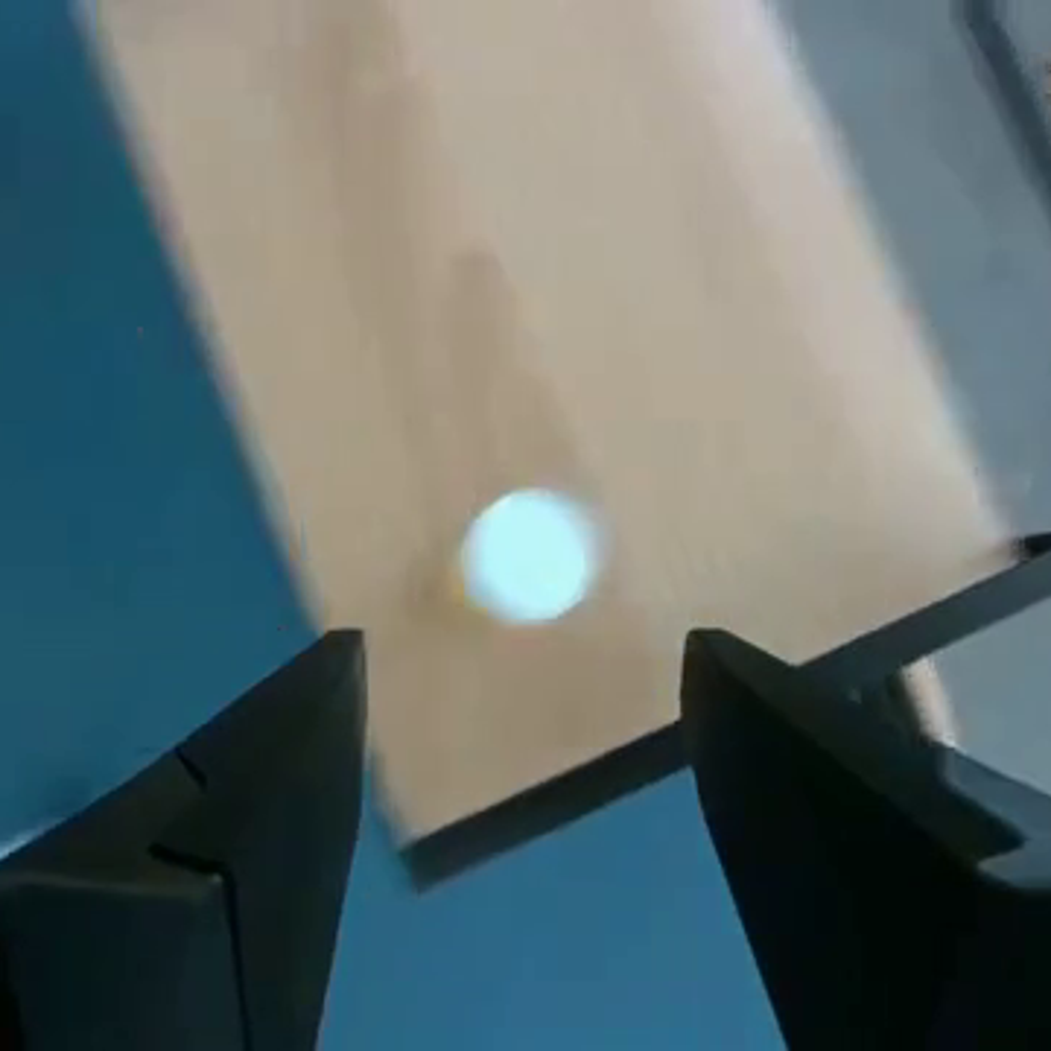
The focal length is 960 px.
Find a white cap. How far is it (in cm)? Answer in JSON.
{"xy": [526, 556], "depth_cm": 19.5}
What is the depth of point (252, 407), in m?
0.25
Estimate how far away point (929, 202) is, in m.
1.43
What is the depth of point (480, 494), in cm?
25.9
